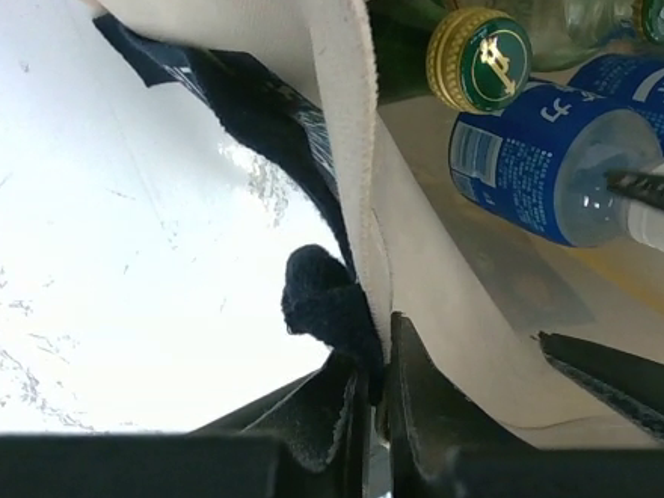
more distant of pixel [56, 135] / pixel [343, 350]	pixel [56, 135]
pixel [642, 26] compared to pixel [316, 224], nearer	pixel [642, 26]
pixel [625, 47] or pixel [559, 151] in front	pixel [559, 151]
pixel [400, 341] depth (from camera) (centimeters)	12.2
